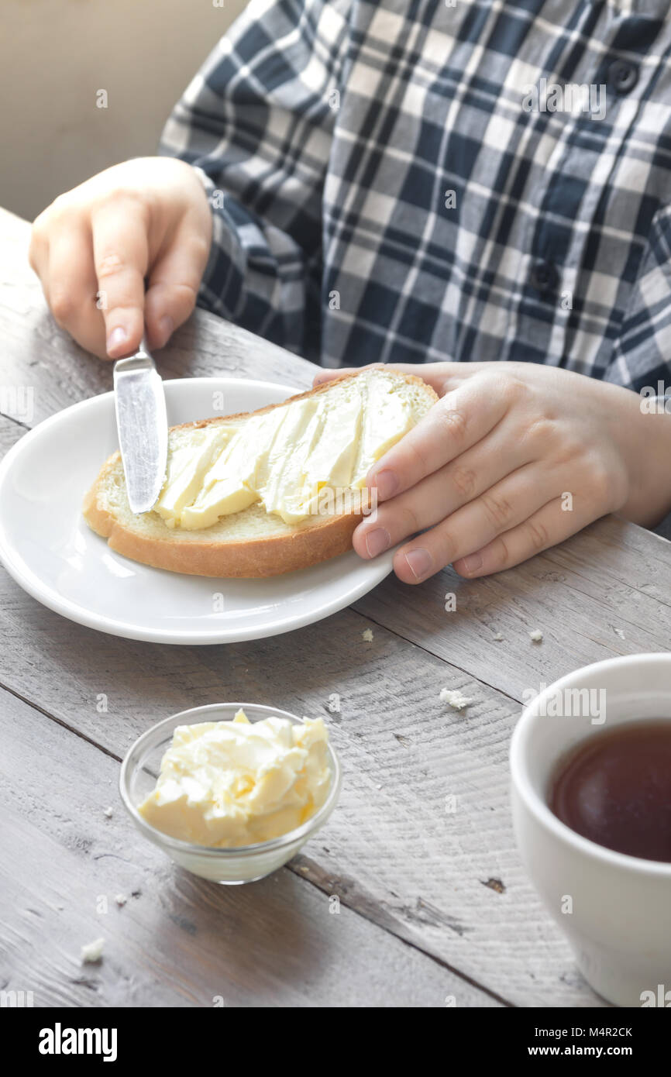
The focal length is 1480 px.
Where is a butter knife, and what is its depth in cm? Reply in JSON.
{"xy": [140, 428], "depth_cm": 60.0}
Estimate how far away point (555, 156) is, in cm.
73.2
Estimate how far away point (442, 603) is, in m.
0.545
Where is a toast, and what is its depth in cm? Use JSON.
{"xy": [248, 526], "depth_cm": 55.7}
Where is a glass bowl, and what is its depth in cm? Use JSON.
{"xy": [211, 856], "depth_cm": 42.6}
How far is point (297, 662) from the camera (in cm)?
51.9
